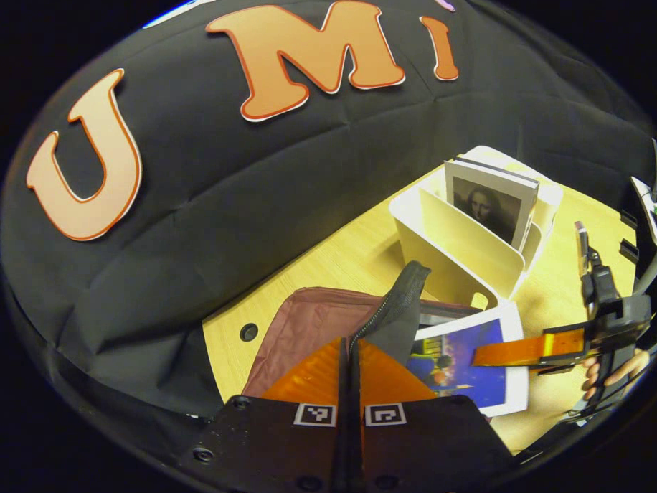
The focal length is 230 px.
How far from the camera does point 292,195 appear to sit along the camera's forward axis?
44.5cm

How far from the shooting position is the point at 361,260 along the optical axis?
21.28 inches

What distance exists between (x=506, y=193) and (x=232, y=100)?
437 millimetres

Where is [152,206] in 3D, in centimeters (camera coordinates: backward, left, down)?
(-29.3, 29.3, -7.6)

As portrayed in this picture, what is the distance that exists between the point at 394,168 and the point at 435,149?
200mm

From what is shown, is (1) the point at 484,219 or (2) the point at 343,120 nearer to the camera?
(1) the point at 484,219

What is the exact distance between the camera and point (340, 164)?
0.458 m

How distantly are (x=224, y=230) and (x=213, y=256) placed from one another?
0.068 meters

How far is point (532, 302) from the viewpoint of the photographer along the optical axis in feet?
0.962

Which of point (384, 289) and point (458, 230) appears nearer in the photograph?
point (458, 230)

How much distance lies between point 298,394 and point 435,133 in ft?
2.441

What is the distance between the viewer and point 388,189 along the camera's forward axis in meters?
0.611

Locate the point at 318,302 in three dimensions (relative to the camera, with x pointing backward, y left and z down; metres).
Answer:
(-0.369, 0.018, 0.105)

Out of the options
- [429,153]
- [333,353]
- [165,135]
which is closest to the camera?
[333,353]

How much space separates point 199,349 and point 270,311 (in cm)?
28.6

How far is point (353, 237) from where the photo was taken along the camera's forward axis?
1.976ft

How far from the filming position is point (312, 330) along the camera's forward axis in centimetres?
34.5

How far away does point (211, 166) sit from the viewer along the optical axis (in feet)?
1.043

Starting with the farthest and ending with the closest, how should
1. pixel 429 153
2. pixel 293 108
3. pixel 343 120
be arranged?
pixel 429 153
pixel 343 120
pixel 293 108

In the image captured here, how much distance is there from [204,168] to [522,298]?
0.621m

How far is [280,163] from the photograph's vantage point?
384 millimetres

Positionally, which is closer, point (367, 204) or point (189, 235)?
point (189, 235)

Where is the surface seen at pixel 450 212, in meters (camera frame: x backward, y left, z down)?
(-0.338, -0.200, -0.066)
